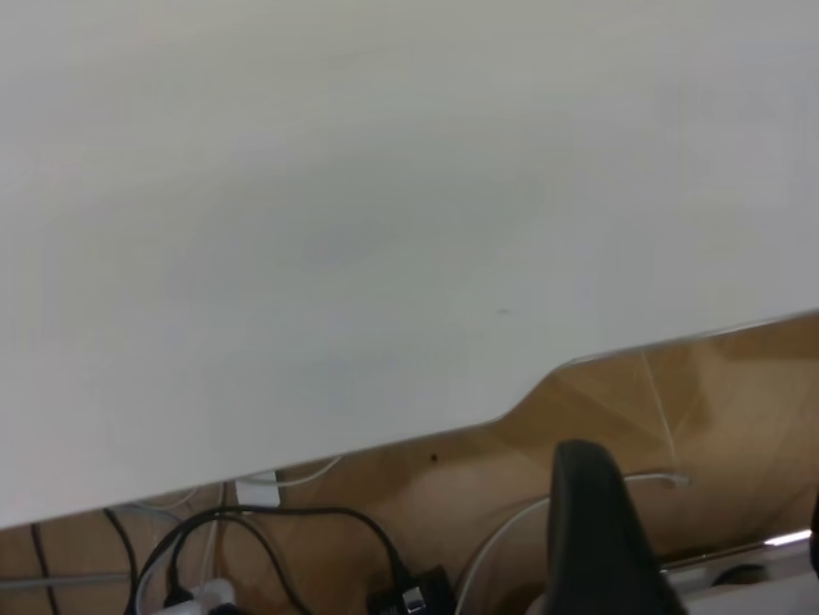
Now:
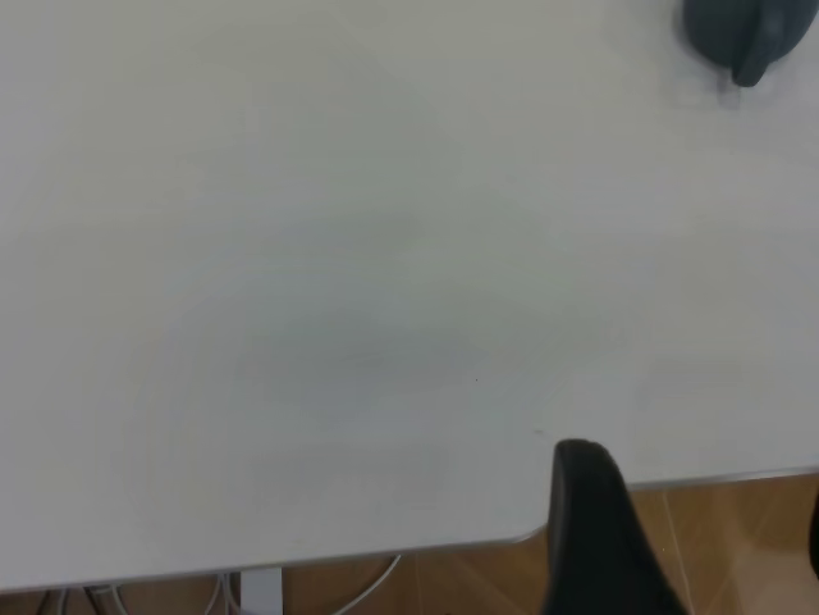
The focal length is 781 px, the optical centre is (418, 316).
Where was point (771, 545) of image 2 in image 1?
[739, 356]
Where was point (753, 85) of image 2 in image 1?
out of view
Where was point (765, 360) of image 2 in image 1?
[729, 209]
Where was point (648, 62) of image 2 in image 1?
out of view
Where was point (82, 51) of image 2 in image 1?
out of view
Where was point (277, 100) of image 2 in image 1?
out of view
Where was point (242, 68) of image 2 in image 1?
out of view
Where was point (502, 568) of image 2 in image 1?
hidden
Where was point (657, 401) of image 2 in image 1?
[618, 267]
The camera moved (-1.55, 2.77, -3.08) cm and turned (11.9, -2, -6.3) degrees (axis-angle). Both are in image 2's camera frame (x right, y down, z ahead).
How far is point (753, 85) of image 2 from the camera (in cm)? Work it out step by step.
Match in image 1: out of view, so can't triangulate
Depth ≈ 55.5 cm
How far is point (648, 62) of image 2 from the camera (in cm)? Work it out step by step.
Match in image 1: out of view, so can't triangulate
Depth ≈ 58.9 cm
